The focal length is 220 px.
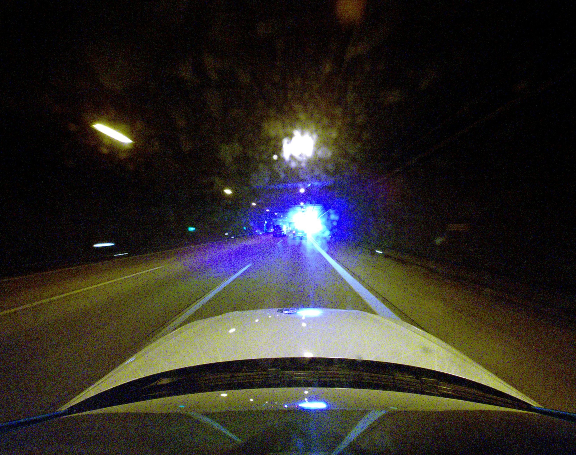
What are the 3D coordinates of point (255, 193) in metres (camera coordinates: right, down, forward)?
(-4.45, -3.88, 26.20)

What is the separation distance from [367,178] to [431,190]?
5.59m

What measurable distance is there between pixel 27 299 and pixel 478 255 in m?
11.4

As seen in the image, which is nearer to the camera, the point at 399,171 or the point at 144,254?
the point at 399,171

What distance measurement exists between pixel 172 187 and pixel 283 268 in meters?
13.4

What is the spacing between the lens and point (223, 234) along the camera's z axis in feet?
102

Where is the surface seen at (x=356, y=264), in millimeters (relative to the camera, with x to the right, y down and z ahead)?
(2602, 1503, 8672)

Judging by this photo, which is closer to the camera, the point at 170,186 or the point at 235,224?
the point at 170,186

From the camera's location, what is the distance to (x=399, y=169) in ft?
32.8

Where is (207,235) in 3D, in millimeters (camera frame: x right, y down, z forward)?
(-10047, 1035, 25494)

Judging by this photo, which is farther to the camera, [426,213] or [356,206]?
[356,206]

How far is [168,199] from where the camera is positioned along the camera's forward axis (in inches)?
728

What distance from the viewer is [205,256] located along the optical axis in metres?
11.8

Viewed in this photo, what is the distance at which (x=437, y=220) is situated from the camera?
801 cm

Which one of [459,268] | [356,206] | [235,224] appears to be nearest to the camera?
[459,268]

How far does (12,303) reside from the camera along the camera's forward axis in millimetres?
4504

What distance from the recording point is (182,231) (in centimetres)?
2036

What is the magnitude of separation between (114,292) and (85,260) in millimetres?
7093

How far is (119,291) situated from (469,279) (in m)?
8.81

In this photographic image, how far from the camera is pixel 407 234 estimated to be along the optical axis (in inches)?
405

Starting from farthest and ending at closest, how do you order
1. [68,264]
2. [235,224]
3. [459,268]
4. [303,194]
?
[235,224]
[303,194]
[68,264]
[459,268]

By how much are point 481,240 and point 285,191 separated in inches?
823

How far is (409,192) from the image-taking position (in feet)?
32.4
